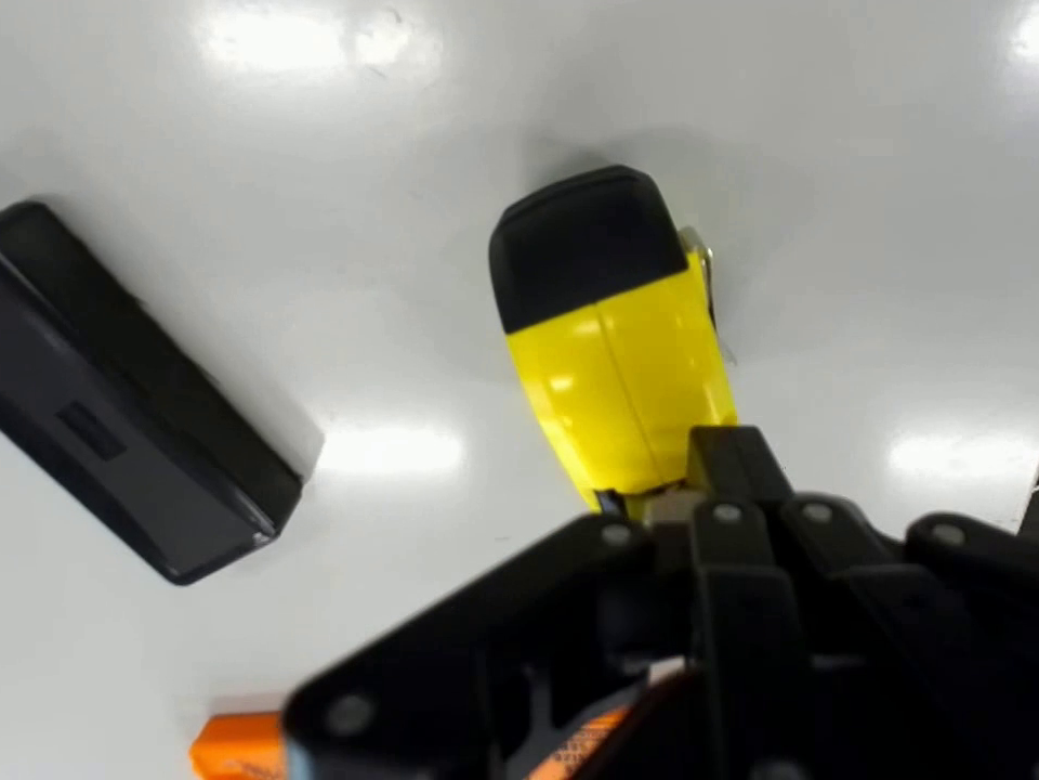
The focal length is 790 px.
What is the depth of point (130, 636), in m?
0.317
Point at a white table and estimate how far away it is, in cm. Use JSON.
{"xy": [854, 216], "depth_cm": 23.1}
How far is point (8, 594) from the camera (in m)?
0.304
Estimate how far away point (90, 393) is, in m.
0.227
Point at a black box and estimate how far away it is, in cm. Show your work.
Pixel: (87, 391)
Edge pixels: (35, 462), (159, 325)
Apparent size = √((159 − 35)² + (462 − 325)²) = 185 px
Physical size ≈ 5.4 cm
Depth = focal length × physical size ÷ apparent size = 790 × 5.4 ÷ 185 = 23.1 cm
